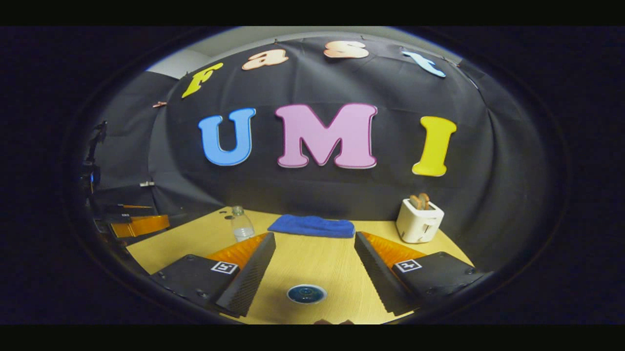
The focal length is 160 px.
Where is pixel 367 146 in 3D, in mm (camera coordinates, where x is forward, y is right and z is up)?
(560, 208, 141)

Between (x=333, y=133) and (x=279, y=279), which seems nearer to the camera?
(x=279, y=279)

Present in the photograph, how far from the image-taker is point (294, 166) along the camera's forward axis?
25.18 inches

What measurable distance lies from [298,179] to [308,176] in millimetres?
48

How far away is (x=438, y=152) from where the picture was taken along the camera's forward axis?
50.3 cm

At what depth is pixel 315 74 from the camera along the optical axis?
504 mm

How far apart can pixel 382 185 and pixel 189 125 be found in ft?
3.498

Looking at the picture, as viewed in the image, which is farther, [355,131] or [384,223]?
[384,223]

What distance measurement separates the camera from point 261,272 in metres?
0.095

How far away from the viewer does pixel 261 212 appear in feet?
2.618

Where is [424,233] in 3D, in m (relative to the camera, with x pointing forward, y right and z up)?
(0.446, 0.416, -0.228)

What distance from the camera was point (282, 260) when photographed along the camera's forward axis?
1.495ft

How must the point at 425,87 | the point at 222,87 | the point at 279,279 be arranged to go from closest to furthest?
the point at 279,279 < the point at 425,87 < the point at 222,87

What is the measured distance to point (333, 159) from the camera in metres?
0.604

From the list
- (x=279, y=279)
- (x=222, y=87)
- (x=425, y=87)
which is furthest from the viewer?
(x=222, y=87)

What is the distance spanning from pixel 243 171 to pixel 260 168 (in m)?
0.098

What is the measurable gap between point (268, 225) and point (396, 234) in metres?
0.589

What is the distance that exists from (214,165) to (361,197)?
0.743 meters

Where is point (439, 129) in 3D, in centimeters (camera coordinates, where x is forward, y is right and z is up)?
(47.2, 53.3, 24.1)

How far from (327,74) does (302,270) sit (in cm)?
81.0

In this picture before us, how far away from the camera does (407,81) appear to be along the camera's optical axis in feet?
1.471

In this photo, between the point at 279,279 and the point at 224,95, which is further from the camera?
the point at 224,95

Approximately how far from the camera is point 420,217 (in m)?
0.453
